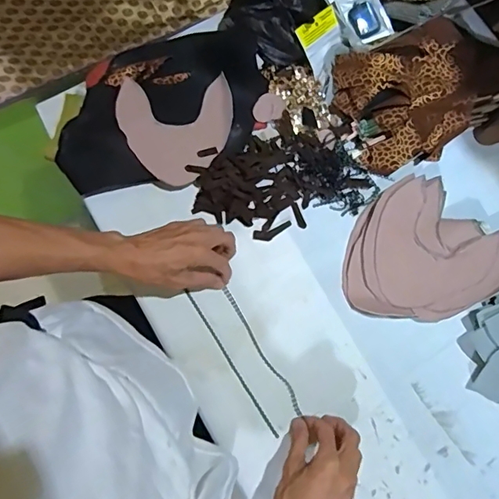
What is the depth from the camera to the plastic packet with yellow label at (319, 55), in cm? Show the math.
Edges: (298, 27), (330, 103)
Actual size across the view ≈ 12.4 cm
Size in the image = √((330 - 298)² + (103 - 27)²) = 82 px
Focal length ≈ 460 px
Distance from the camera = focal length · actual size / size in the image = 460 · 12.4 / 82 = 69.6 cm
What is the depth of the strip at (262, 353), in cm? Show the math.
Edges: (225, 289), (301, 413)
Actual size across the view ≈ 19.7 cm
Size in the image = √((301 - 225)² + (413 - 289)²) = 145 px
Distance from the camera = focal length · actual size / size in the image = 460 · 19.7 / 145 = 62.5 cm
